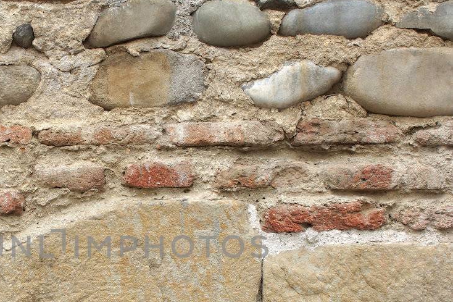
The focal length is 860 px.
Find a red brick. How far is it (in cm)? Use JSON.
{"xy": [322, 217], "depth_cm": 168.0}
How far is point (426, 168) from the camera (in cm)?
167.9
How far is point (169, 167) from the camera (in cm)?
167.8
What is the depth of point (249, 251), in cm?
166.7
